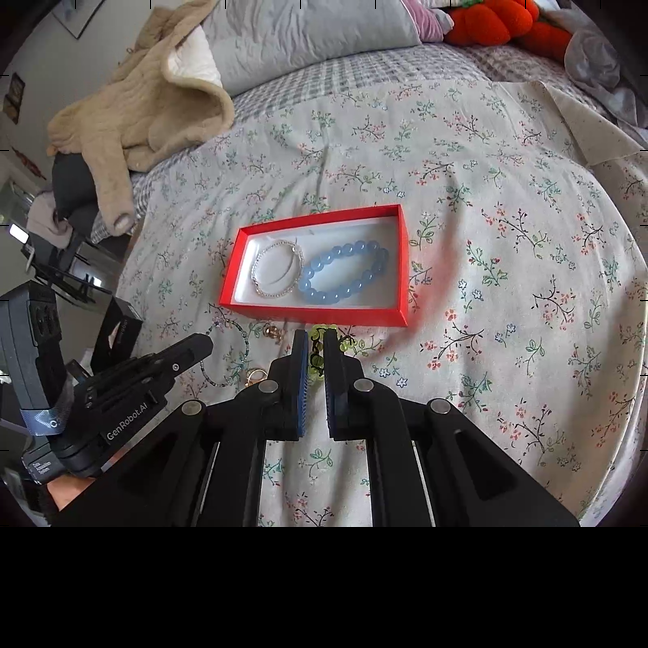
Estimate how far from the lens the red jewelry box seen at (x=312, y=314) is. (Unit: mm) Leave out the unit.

212

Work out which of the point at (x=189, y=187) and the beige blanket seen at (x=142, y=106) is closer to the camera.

point at (x=189, y=187)

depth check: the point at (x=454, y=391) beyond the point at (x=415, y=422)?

yep

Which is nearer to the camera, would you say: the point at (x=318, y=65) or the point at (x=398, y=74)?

point at (x=398, y=74)

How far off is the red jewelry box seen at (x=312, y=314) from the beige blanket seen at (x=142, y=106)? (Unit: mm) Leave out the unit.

1036

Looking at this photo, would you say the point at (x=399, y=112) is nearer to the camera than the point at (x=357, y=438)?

nope

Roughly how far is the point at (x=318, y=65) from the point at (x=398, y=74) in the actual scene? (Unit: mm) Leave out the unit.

295

